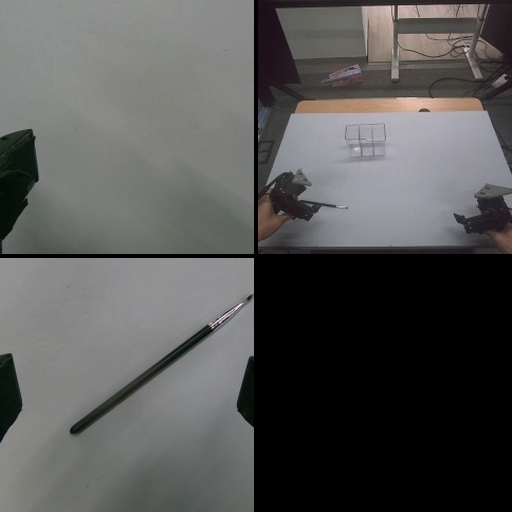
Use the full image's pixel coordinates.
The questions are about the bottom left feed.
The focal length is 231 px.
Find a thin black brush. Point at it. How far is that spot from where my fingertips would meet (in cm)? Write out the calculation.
Where the fingertips would meet: at (126, 375), depth ~ 10.8 cm
Thin black brush: at (157, 366), depth ~ 15.5 cm
Forward = object depth - fingertip depth = 15.5 - 10.8 = 4.7 cm
Right of the fingertips ~ 2.3 cm
Down from the fingertips ~ -0.8 cm
Straight-line distance = sqrt(forward**2 + right**2 + down**2) = sqrt(4.7**2 + 2.3**2 + (-0.8)**2) = 5.3 cm
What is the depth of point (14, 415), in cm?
8.6
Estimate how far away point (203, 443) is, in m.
0.149
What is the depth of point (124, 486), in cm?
15.0
